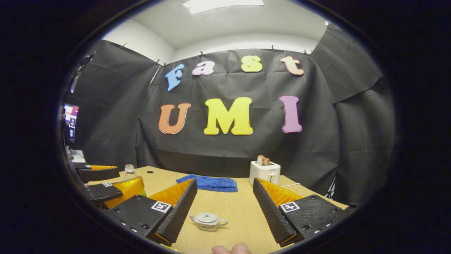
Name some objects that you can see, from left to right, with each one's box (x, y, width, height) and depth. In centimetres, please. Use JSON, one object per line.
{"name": "orange letter U", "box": [159, 103, 32, 31], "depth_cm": 86.8}
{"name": "blue letter F", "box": [165, 64, 20, 27], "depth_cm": 100.1}
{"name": "blue towel", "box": [176, 174, 62, 18], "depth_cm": 57.1}
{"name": "yellow letter M", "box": [204, 97, 49, 38], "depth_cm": 79.5}
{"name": "white toaster", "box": [249, 161, 31, 25], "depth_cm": 48.0}

